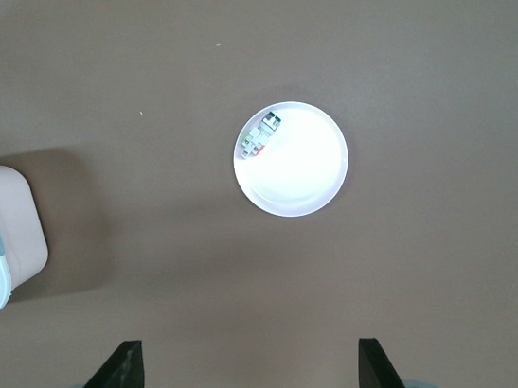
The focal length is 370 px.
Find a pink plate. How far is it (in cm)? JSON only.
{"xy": [301, 179], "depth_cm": 60.7}
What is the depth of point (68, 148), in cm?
61.6
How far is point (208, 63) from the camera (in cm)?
58.4
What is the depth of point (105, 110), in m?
0.603
